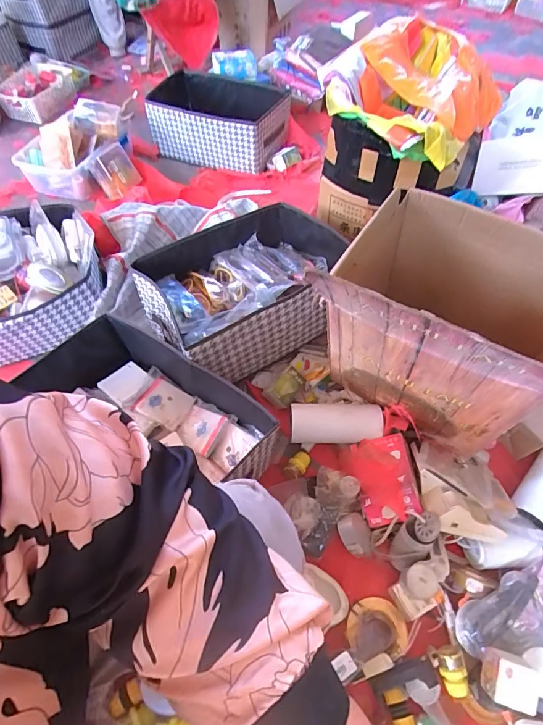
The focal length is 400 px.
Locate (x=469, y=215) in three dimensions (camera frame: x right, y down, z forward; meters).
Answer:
(0.296, -0.220, 0.599)

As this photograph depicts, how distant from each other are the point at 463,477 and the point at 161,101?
1.478 m

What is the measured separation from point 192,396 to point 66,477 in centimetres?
65.5

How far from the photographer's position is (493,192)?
956mm

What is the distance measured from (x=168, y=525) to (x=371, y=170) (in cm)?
84.3

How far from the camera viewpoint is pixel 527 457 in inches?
32.09

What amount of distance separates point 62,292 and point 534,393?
874mm

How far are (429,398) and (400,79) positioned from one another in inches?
30.37

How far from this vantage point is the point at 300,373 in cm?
89.9

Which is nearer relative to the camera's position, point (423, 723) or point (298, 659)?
point (298, 659)

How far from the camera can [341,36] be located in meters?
1.821

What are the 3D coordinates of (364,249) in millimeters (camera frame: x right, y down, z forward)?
(145, -176, 622)

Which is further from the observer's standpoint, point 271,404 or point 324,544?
point 271,404

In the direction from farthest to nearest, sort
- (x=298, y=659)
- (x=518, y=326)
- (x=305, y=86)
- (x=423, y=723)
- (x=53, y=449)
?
1. (x=305, y=86)
2. (x=518, y=326)
3. (x=423, y=723)
4. (x=298, y=659)
5. (x=53, y=449)

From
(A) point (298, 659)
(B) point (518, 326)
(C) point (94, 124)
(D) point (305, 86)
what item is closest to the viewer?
(A) point (298, 659)

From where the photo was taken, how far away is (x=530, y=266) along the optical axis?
2.002 ft

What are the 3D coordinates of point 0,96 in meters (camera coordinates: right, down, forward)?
(-1.214, -1.189, 1.794)

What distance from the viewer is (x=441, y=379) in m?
0.542

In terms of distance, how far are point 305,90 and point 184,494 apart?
1.788 m

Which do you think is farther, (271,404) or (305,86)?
(305,86)

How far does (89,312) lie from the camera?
36.74 inches

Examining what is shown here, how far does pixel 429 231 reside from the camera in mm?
674

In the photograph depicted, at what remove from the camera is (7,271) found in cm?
88.9
